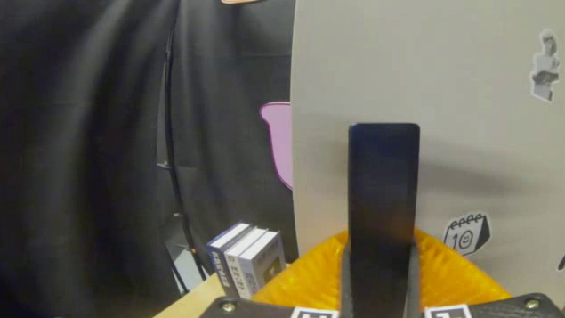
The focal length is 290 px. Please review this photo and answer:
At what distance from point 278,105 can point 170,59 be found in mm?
390

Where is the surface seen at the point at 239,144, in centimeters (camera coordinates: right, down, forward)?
(-11.3, -3.9, 76.3)

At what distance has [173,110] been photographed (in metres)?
0.81

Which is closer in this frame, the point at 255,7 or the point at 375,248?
the point at 375,248

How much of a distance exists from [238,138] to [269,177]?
13.8 centimetres

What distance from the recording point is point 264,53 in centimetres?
68.7

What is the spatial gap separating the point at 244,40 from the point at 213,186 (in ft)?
1.50

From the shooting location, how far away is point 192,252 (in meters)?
0.95

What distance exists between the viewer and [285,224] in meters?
0.77

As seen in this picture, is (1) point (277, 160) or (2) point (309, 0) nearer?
(2) point (309, 0)

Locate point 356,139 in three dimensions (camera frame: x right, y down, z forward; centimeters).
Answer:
(2.8, -0.8, 10.8)

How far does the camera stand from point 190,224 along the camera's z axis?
905mm

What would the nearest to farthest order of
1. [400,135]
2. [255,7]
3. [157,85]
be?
[400,135], [255,7], [157,85]

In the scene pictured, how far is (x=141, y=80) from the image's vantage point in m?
0.77

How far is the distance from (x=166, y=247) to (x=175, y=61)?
2.184 ft

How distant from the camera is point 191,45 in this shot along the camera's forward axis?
75.8cm

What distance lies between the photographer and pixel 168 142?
0.83 meters

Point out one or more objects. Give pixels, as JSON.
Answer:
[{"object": "pale cabinet door", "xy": [459, 79]}]
